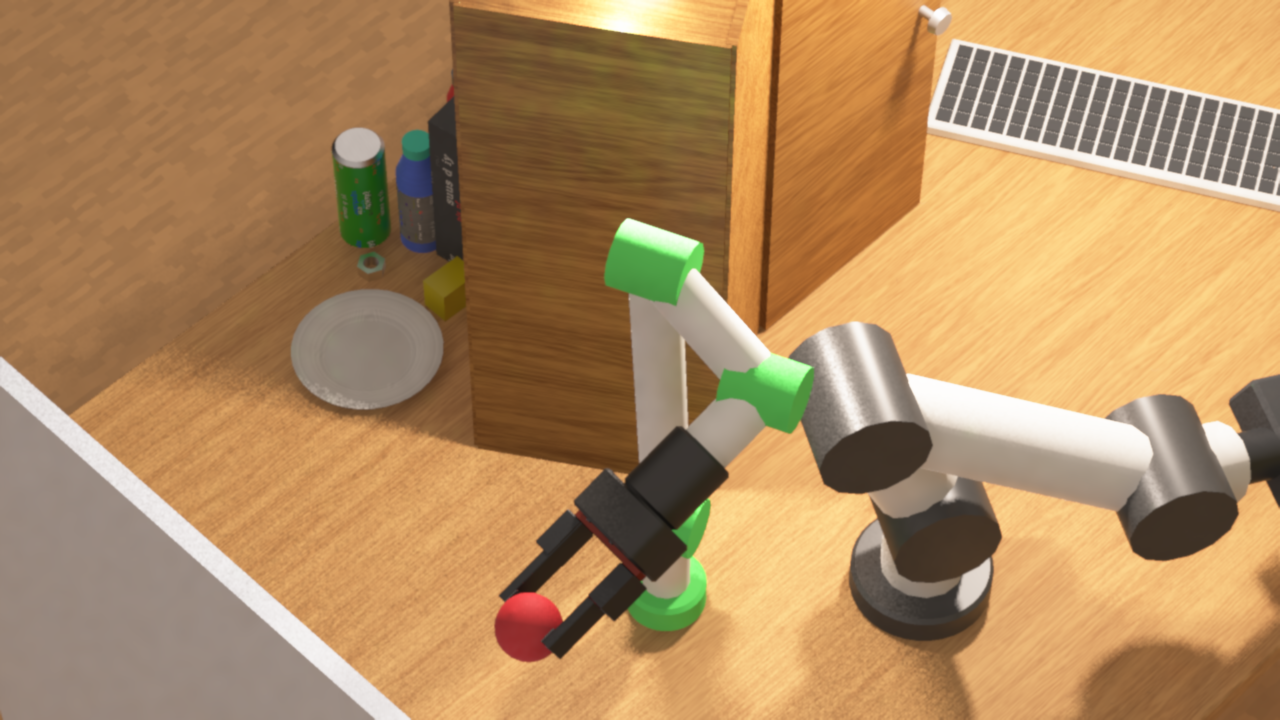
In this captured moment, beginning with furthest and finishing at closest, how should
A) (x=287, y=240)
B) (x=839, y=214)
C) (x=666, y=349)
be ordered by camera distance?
(x=287, y=240)
(x=839, y=214)
(x=666, y=349)

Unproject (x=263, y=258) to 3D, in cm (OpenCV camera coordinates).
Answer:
(-51.6, -13.9, 475.0)

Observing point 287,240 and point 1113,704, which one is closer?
point 1113,704

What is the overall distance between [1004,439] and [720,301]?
352 millimetres

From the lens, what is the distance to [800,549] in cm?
331.3

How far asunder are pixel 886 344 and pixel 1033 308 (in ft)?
1.629

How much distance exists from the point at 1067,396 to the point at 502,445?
22.12 inches

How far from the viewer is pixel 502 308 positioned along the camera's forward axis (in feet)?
10.507

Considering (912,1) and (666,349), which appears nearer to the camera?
(666,349)

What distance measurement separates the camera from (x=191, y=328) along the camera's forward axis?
11.405ft

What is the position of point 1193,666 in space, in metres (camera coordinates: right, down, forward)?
(0.517, 0.286, 3.233)

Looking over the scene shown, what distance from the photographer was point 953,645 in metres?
3.247

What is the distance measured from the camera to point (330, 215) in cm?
479.8

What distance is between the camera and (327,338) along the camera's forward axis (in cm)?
346.2

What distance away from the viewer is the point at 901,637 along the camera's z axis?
10.650ft

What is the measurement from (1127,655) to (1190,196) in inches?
22.72

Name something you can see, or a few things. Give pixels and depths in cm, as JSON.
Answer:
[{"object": "nut", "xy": [368, 261], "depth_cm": 352.2}, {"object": "block", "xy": [446, 289], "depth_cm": 345.9}]

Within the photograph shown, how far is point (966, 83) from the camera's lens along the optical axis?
12.014 feet
